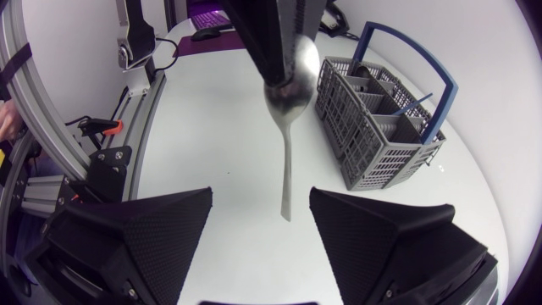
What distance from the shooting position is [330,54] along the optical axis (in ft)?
2.072

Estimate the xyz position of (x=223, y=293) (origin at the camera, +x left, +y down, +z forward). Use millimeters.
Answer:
(47, 176, 171)

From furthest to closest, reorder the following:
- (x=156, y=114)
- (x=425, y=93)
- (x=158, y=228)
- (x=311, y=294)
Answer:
(x=425, y=93) → (x=156, y=114) → (x=311, y=294) → (x=158, y=228)

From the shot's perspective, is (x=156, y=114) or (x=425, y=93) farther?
(x=425, y=93)

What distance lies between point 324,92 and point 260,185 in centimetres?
20.4

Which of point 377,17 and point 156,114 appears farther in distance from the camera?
point 377,17

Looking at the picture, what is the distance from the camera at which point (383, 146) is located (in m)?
0.186

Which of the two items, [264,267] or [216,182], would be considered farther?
[216,182]

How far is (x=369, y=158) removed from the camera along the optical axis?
212 millimetres

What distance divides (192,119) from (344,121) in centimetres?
27.6

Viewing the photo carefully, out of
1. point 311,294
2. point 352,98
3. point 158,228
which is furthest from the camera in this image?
point 352,98

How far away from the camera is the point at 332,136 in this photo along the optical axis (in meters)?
0.322

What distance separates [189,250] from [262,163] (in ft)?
0.734

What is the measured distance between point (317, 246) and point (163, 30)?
2.959 meters

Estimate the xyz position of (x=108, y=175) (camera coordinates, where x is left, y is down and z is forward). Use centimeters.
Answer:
(19.6, 4.2, 18.4)

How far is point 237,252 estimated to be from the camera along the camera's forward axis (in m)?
0.209

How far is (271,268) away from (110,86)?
6.273ft

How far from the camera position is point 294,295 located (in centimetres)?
17.3

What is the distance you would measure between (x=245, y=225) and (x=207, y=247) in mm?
57

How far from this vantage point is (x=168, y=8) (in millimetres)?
1948

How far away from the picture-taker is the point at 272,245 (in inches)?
8.55

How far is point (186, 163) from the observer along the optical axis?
29.2cm

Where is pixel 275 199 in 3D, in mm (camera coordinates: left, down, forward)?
(-17, 79, 260)
